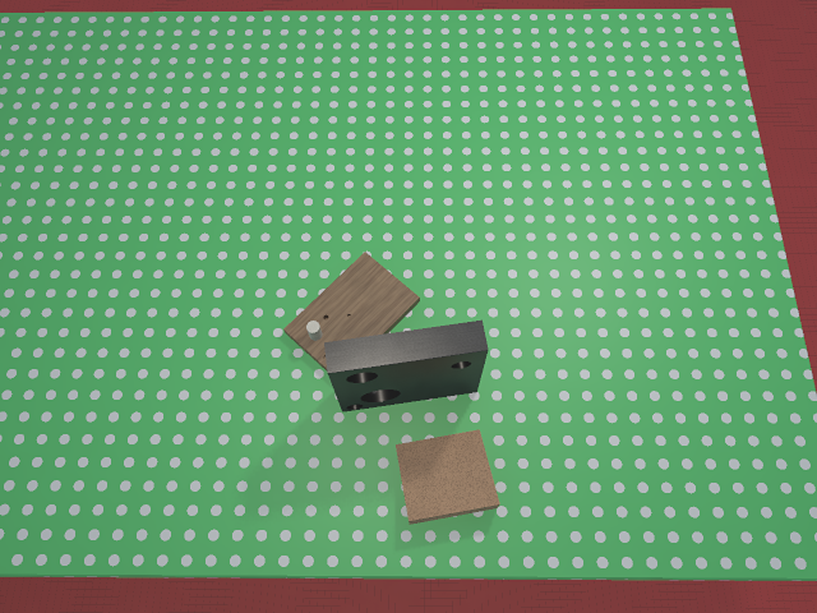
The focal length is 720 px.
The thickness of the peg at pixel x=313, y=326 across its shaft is 0.7 in.
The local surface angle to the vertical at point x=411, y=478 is 70°.
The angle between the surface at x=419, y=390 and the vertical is 0°.
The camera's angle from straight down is 23°.
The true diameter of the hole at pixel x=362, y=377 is 1.4 in.
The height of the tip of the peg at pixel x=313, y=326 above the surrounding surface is 1.1 in.
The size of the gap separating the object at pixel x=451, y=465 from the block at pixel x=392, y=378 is 1.9 in.
